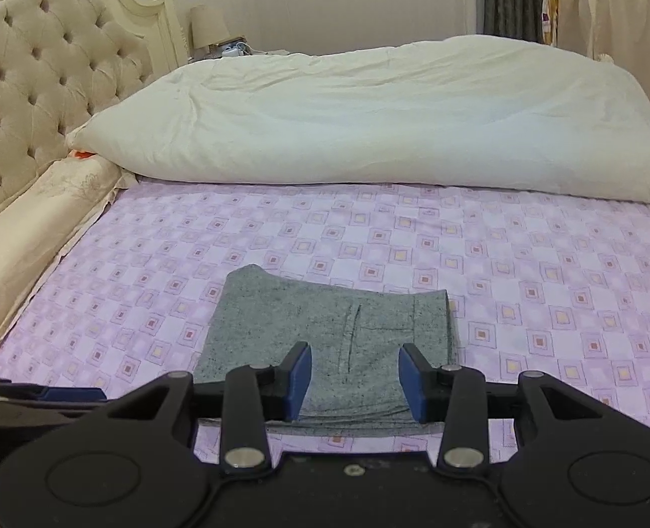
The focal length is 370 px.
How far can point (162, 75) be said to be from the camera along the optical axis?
1274 millimetres

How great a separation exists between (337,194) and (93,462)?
2.225 feet

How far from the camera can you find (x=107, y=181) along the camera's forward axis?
84.6cm

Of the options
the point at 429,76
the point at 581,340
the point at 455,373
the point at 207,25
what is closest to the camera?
the point at 455,373

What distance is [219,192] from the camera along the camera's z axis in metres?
0.782

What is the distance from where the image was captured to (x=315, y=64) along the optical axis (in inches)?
42.55

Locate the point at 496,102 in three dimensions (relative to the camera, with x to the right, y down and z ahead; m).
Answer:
(0.404, -0.392, 0.767)

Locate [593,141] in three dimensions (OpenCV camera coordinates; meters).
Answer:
(0.582, -0.274, 0.628)

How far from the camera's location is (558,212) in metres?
0.581

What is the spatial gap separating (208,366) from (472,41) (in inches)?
45.66

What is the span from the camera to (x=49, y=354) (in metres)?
0.503

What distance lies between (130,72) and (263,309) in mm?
1168

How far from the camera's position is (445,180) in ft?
2.179

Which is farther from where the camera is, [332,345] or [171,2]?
[171,2]

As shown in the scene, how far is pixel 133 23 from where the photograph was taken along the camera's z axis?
1.061 metres

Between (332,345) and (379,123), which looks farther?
(379,123)

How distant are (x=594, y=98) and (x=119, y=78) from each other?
151.9 cm

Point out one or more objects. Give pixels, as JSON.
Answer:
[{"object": "tufted headboard", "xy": [20, 95]}]
